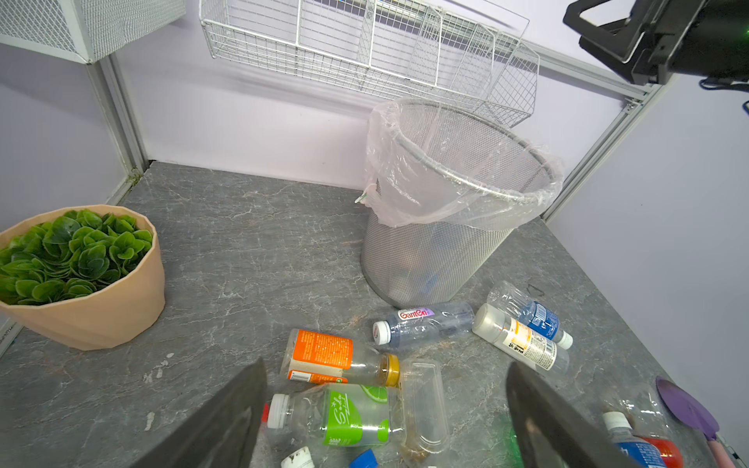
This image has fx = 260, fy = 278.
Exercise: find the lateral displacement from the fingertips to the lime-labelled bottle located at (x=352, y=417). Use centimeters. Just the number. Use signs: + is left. 2.9
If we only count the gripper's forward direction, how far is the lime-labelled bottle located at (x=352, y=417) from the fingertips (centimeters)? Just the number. 12.1
